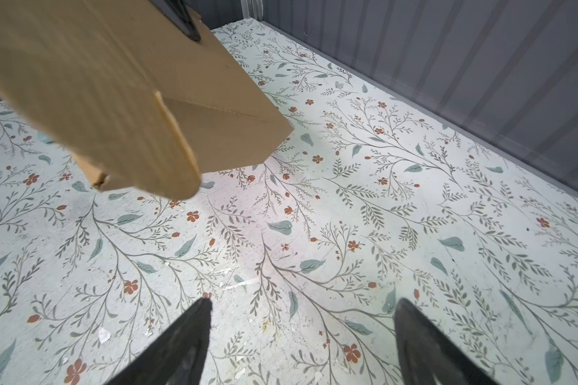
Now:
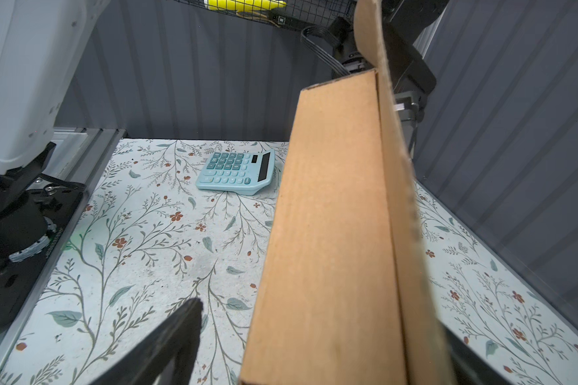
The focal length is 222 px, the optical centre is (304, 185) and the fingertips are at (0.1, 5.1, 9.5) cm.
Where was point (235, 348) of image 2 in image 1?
[136, 247]
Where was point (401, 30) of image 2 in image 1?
out of view
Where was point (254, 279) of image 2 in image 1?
[140, 193]
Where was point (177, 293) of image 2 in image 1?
[62, 237]
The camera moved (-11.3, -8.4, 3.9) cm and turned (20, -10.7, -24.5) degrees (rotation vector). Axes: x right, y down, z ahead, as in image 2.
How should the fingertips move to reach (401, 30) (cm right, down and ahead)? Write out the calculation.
Match in image 1: out of view, so can't triangulate
Depth by eye ≈ 19.4 cm
Right of the camera ≈ 8.6 cm
Down from the camera ≈ -12.7 cm
Offset = (right, down, depth) - fingertips = (8.6, -12.7, 19.4) - (0.1, 5.1, 9.5) = (8.5, -17.8, 9.9) cm
Is that point where the fingertips would close? no
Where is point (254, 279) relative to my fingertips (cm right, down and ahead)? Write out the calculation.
Match in image 1: (140, 193)
Lens distortion: small, but non-square pixels can throw off triangulation
Depth by eye ≈ 31.2 cm
Right of the camera ≈ -7.0 cm
Down from the camera ≈ 12.3 cm
Offset = (right, down, depth) - fingertips = (-7.0, 12.3, 31.2) - (0.1, 5.1, 9.5) = (-7.1, 7.2, 21.7) cm
Is that point where the fingertips would close? no
